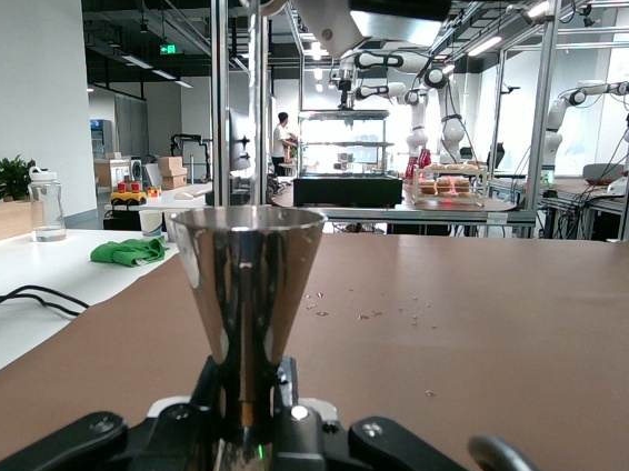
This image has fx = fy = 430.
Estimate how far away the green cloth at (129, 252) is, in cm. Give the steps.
Actual size ≈ 17.0 cm
Opposite edges: (90, 255), (164, 250)
Size in the image = √((164 − 90)² + (255 − 250)²) = 74 px
Depth = focal length × actual size / size in the image = 430 × 17.0 / 74 = 98.8 cm
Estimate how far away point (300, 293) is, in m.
0.128
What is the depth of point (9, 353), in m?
0.545
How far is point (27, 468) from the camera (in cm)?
9.3
